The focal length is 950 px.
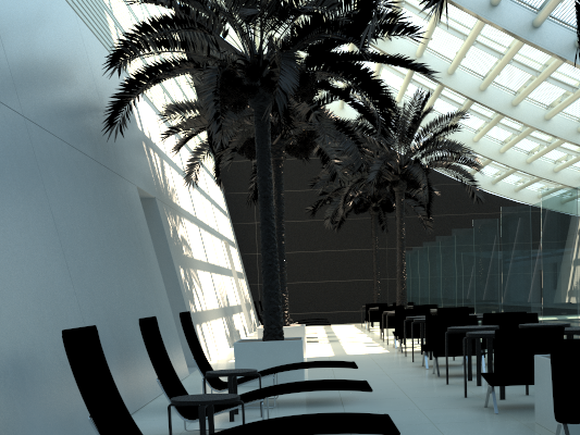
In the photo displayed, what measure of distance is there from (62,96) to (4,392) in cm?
616

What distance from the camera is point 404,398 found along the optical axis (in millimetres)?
11258

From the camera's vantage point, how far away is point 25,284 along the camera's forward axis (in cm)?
826

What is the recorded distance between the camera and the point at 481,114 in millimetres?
29590

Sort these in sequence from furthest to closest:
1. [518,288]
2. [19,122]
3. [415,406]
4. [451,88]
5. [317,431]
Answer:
[451,88] → [518,288] → [415,406] → [19,122] → [317,431]

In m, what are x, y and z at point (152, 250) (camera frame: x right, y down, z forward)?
(-2.28, 0.56, 16.02)

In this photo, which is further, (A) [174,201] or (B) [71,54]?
(A) [174,201]

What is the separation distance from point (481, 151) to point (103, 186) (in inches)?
833

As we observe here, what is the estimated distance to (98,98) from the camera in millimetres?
15055

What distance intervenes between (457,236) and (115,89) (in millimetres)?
8855

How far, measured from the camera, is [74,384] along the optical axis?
8.79m

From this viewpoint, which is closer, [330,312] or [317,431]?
[317,431]

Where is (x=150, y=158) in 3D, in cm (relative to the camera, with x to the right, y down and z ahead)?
(-272, -111, 1923)

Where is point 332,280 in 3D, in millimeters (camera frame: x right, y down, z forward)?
(1725, 2539, 38817)

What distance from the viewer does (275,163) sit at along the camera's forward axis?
66.3ft

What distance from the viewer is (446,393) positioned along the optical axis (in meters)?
11.7

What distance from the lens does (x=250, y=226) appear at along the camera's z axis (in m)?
39.0

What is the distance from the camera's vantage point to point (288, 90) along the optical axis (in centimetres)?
1271

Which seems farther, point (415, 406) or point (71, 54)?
point (71, 54)

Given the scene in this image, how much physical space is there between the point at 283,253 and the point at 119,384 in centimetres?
970

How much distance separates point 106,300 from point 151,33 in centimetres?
472

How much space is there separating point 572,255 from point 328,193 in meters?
13.7

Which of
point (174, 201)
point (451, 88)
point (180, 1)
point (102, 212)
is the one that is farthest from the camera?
point (451, 88)
